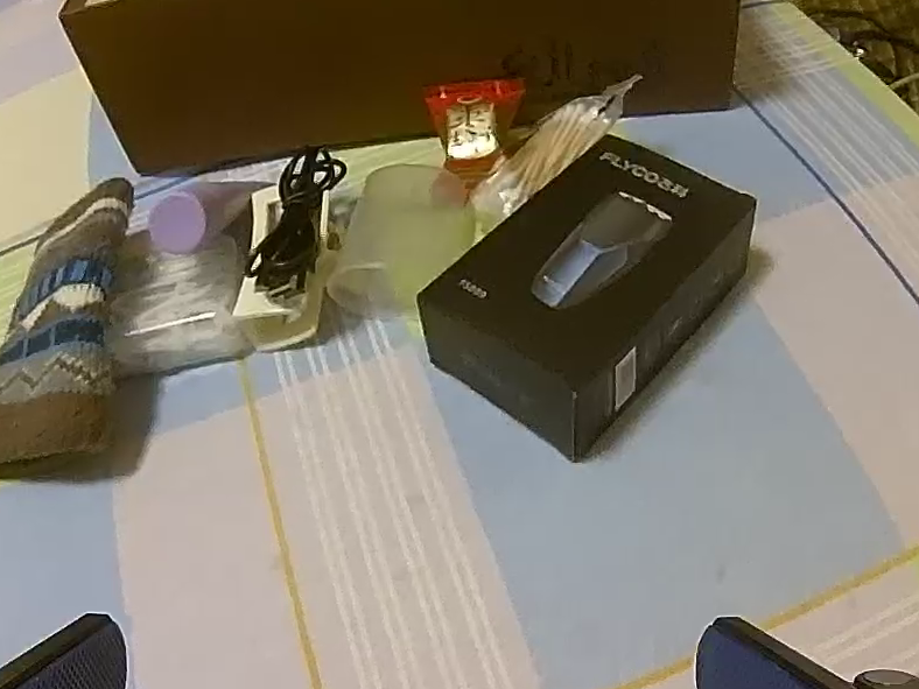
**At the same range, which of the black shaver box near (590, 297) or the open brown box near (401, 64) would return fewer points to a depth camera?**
The black shaver box.

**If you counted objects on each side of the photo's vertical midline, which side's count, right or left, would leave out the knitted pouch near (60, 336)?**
Right.

